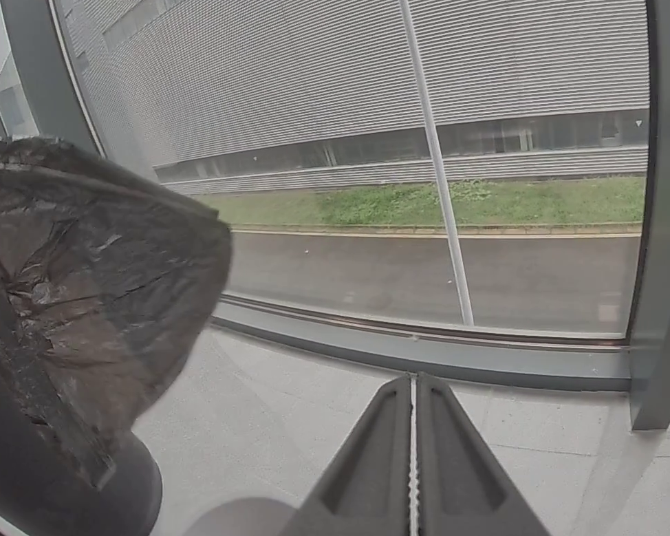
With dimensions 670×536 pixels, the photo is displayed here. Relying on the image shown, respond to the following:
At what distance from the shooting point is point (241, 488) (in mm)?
692

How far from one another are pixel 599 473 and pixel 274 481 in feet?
1.955

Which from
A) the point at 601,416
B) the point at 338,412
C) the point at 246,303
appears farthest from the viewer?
the point at 246,303

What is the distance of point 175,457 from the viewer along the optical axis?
2.527 feet

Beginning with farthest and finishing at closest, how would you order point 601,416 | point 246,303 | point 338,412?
point 246,303 → point 338,412 → point 601,416

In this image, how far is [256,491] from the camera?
68.6cm

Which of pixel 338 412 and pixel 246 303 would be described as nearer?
pixel 338 412

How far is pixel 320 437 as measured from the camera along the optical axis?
29.37 inches

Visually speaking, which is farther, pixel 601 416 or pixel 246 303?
pixel 246 303

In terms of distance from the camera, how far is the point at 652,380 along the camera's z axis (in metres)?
0.394

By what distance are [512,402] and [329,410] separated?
38.4cm

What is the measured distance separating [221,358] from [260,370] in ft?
0.450

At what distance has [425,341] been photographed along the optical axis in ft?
2.543

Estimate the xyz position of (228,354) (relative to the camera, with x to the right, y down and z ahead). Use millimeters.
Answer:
(-296, 242, 997)

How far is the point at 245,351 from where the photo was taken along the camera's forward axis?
98.7 centimetres

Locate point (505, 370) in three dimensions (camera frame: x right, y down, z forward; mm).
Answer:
(324, 214, 648)

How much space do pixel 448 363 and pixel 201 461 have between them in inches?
22.41

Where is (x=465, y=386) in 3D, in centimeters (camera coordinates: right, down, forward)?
(25.9, 25.3, 70.3)

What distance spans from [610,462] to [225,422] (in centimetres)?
78.0

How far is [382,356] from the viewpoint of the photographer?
0.796 metres

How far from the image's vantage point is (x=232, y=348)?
1013mm

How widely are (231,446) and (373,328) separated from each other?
1.363 ft
